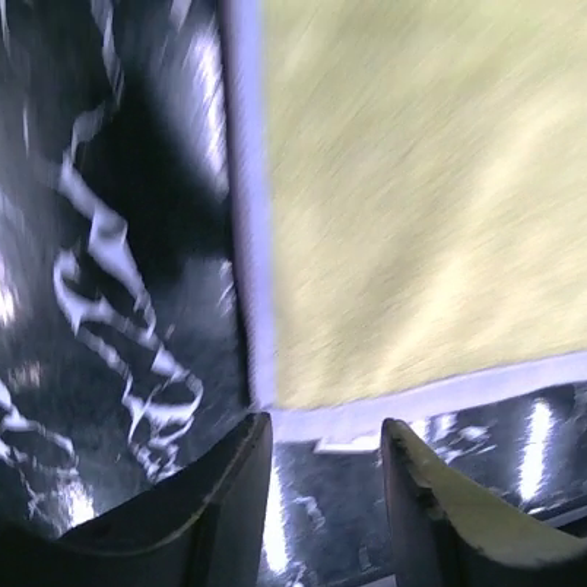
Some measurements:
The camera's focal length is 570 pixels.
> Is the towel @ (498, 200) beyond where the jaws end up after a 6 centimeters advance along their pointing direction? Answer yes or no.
yes
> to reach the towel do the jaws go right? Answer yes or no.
yes
